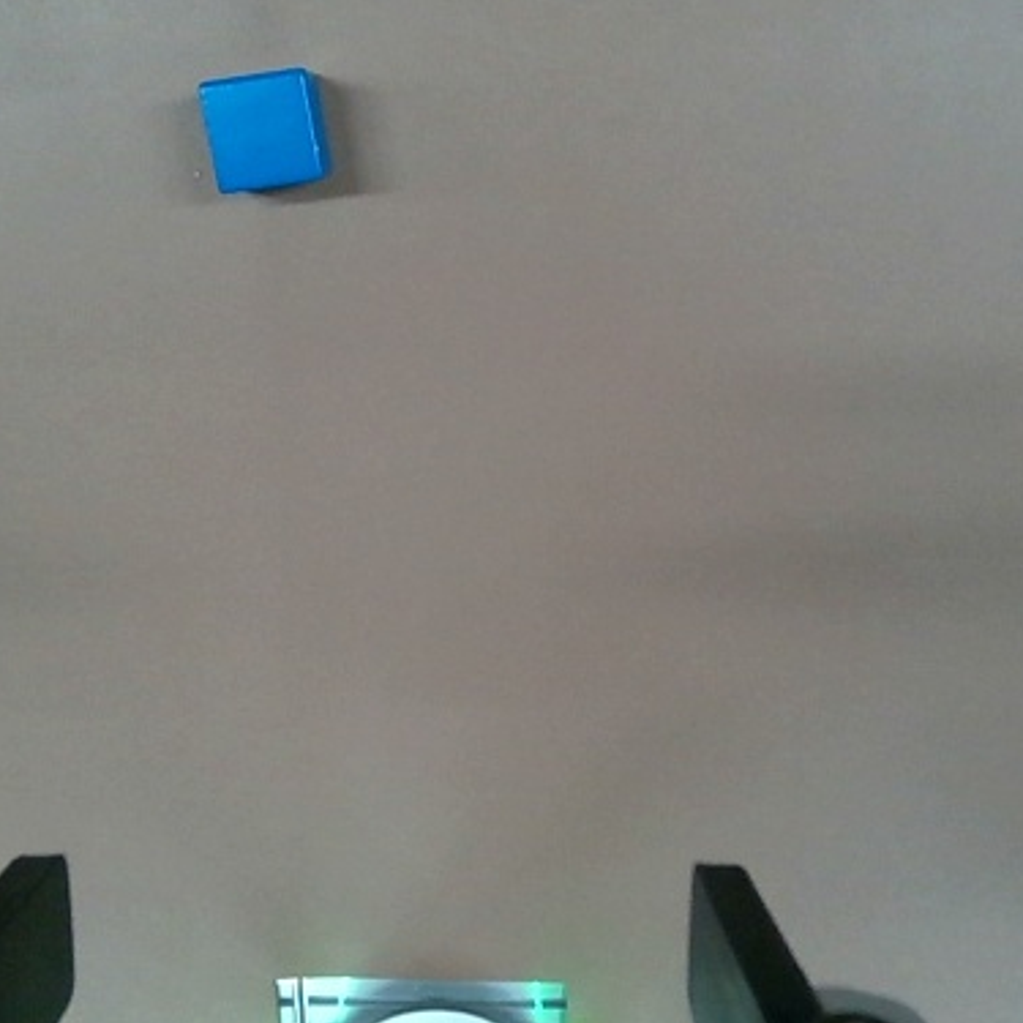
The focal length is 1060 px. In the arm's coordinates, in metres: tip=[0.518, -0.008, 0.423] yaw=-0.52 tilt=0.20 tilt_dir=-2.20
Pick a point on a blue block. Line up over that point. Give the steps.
Blue block: at (265, 118)
Going straight down, the gripper lands at: (449, 368)
Gap right in the image: about -0.081 m
Gap up in the image: about 0.125 m
Image right, in the arm's axes = (cos(yaw), sin(yaw)) = (cos(-0.52), sin(-0.52)) = (0.868, -0.497)
Image up, in the arm's axes = (-sin(yaw), cos(yaw)) = (0.497, 0.868)
Move = gap right * image right + gap up * image up = -0.081 * (0.868, -0.497) + 0.125 * (0.497, 0.868) = (-0.008, 0.149) m
Target = tip + move = (0.518, -0.008) + (-0.008, 0.149) = (0.510, 0.141) m
Distance to move = sqrt((-0.008)^2 + 0.149^2) = 0.149 m
Lined up to begin with (within 0.02 m)? 0.149 >= 0.02, so no
